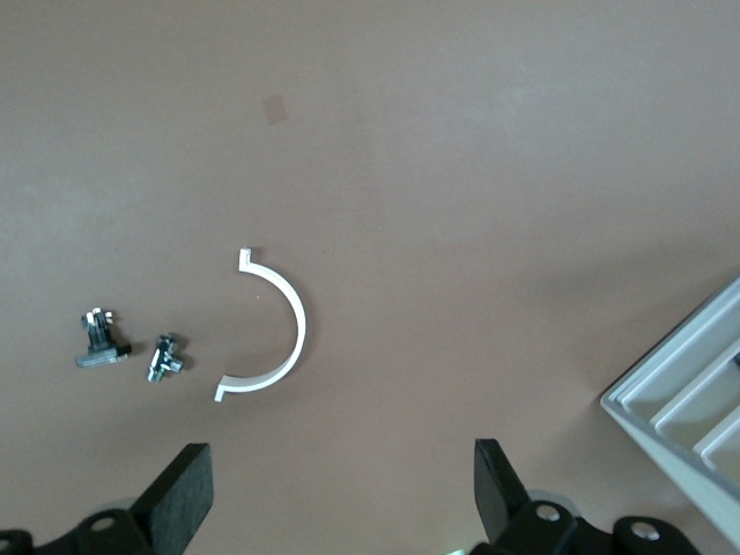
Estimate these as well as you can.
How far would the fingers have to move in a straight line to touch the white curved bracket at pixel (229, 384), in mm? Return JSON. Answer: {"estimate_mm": 427}
